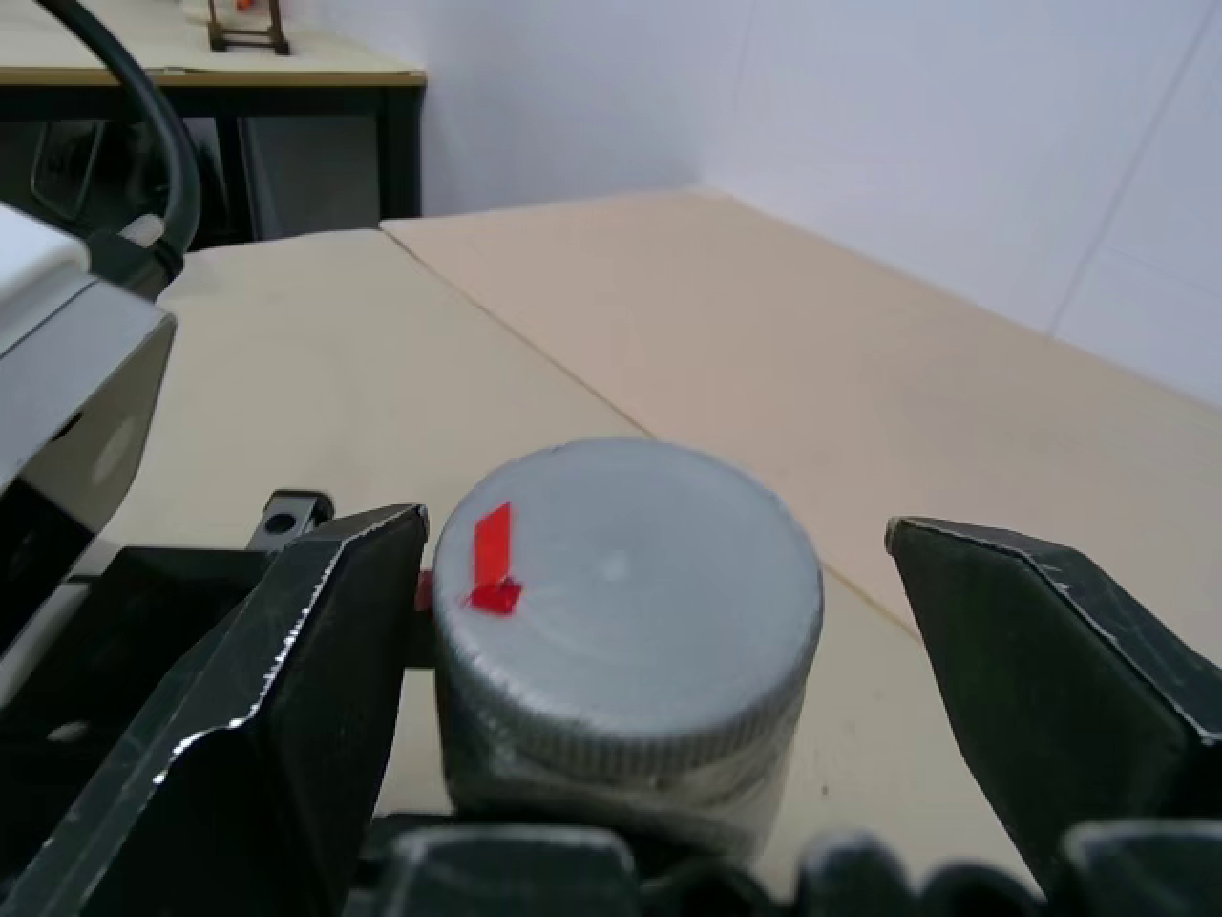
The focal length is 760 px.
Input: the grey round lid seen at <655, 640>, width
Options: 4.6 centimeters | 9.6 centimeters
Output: 4.6 centimeters
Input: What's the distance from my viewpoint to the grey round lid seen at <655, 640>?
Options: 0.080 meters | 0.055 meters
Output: 0.080 meters
